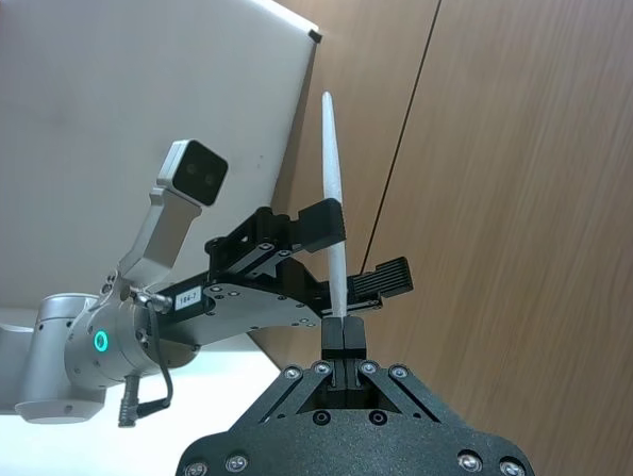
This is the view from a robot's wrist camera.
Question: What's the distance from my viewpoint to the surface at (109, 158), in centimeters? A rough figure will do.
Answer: Its depth is about 78 centimeters.

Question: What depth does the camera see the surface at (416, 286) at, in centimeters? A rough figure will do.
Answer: Close to 56 centimeters.

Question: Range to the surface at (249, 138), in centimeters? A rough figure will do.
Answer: Its depth is about 91 centimeters.

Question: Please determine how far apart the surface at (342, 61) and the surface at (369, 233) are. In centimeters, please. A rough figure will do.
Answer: ~37 centimeters

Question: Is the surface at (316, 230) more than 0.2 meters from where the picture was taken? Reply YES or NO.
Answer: NO.

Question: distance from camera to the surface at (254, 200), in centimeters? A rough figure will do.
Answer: 95 centimeters from the camera.

